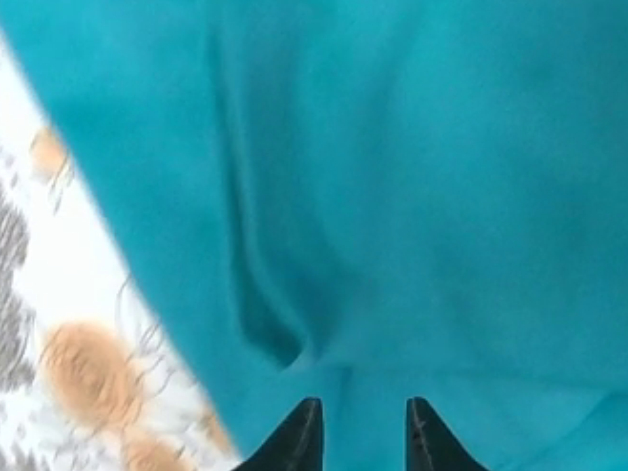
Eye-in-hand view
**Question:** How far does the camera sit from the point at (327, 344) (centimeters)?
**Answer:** 20.5 cm

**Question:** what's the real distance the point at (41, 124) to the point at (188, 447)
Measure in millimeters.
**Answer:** 115 mm

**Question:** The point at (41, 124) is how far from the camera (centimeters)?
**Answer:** 24.3 cm

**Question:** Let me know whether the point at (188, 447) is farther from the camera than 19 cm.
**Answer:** Yes

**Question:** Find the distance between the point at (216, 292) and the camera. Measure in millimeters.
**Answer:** 218 mm

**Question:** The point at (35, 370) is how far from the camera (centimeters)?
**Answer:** 27.3 cm

